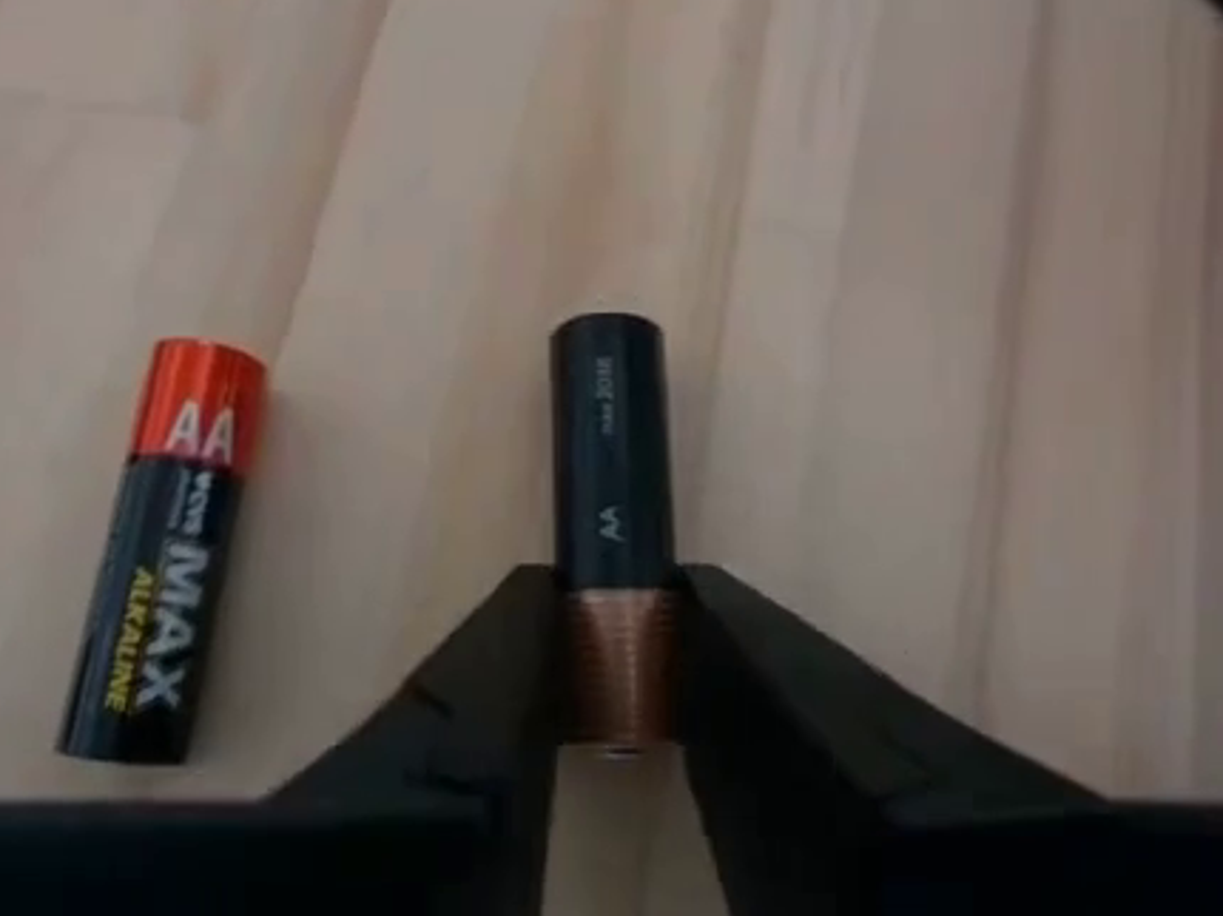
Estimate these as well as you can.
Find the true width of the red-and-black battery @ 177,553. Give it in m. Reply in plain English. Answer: Measured across, the red-and-black battery @ 177,553 comes to 0.012 metres.
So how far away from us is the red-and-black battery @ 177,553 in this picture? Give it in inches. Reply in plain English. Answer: From the lens, the red-and-black battery @ 177,553 is about 3.6 inches away.
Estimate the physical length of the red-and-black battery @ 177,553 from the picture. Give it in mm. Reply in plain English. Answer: The longest visible dimension of the red-and-black battery @ 177,553 is 42 millimetres.
